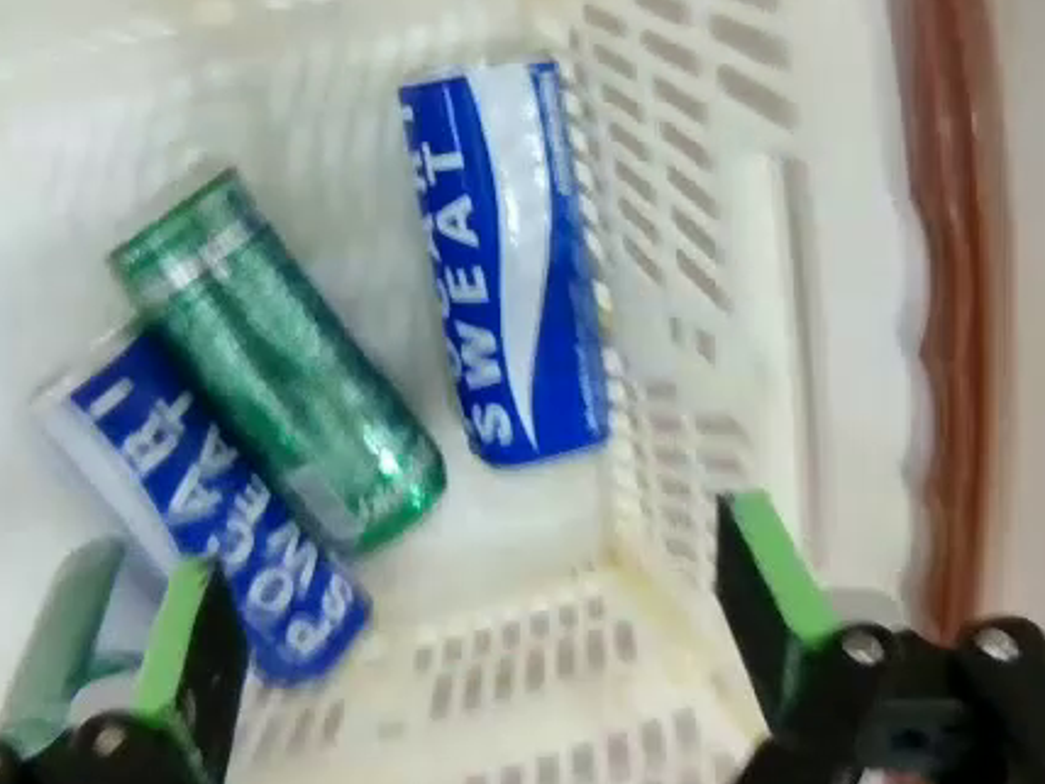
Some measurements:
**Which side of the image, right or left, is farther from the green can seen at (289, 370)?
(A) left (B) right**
B

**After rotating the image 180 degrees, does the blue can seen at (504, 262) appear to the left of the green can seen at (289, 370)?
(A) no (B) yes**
B

